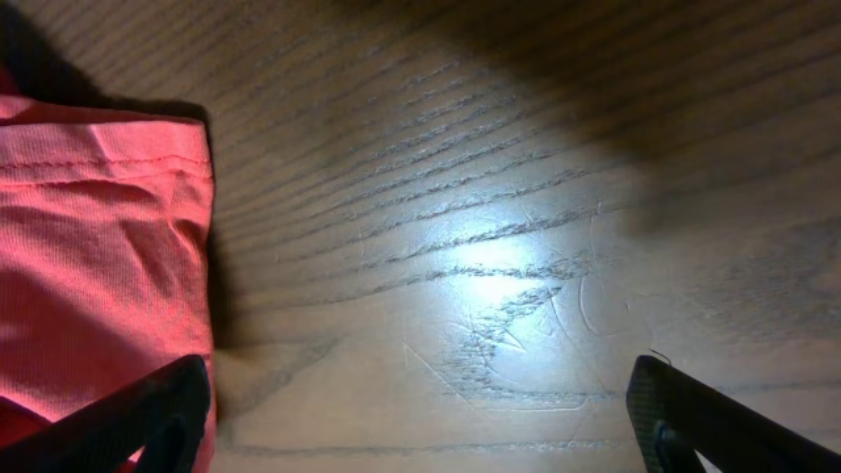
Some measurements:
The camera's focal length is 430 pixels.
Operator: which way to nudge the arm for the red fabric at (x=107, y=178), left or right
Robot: Left.
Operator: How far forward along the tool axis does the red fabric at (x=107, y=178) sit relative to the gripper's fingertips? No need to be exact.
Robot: 2 inches.
